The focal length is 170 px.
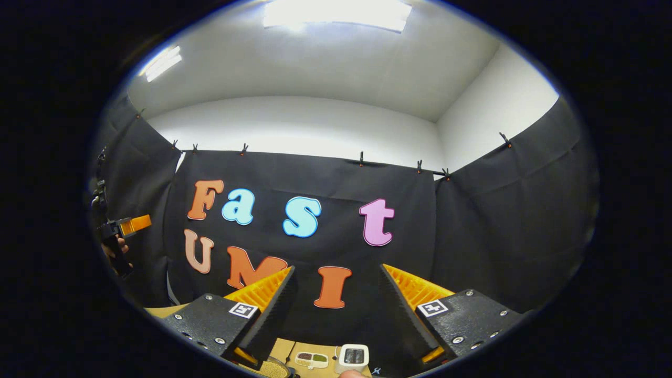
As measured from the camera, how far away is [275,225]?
0.63m

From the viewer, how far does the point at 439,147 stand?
160.5cm

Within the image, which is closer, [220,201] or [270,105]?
[220,201]

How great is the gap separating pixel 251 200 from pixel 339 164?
0.42m

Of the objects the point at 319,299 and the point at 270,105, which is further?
the point at 270,105

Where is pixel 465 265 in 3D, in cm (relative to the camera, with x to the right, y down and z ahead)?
(60.1, 38.4, 53.7)

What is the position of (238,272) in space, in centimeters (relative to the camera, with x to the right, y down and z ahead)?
(-42.2, 38.4, 54.2)

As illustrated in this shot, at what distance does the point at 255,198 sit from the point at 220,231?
0.25 m

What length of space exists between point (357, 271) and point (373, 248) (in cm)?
12.2

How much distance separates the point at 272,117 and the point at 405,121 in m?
1.43

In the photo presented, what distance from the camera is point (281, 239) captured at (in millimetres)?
616

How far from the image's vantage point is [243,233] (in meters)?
0.61

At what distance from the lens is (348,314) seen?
0.54 metres

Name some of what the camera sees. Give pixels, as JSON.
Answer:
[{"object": "black cloth wall", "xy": [499, 220]}]

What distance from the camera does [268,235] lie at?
2.025 ft

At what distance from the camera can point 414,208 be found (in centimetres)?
66.1

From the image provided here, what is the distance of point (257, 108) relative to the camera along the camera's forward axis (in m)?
1.43
